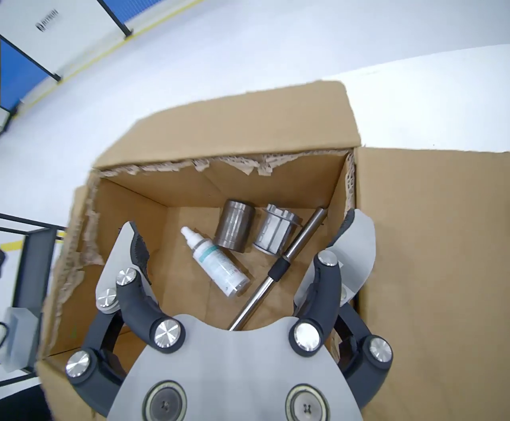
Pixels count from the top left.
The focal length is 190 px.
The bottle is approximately 1.5 inches in width.
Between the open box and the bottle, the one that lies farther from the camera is the bottle.
